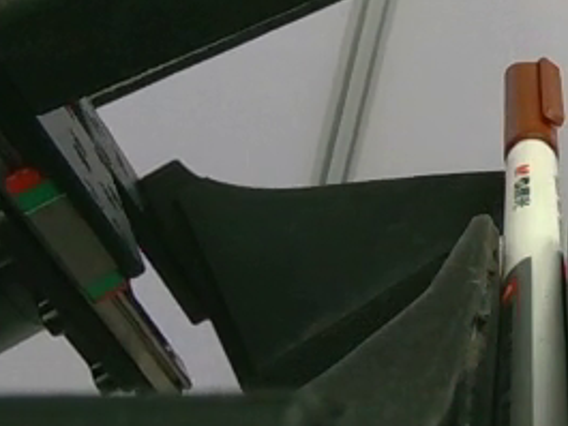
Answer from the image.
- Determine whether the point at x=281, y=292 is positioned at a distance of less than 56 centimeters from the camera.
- yes
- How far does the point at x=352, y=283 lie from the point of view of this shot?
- 21.9 centimeters
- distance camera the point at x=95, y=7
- 17.0 centimeters
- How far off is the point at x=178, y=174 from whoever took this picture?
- 28.1 centimeters
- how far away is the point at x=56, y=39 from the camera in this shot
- 17.1 centimeters
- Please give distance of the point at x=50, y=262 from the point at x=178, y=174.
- 9.1 centimeters
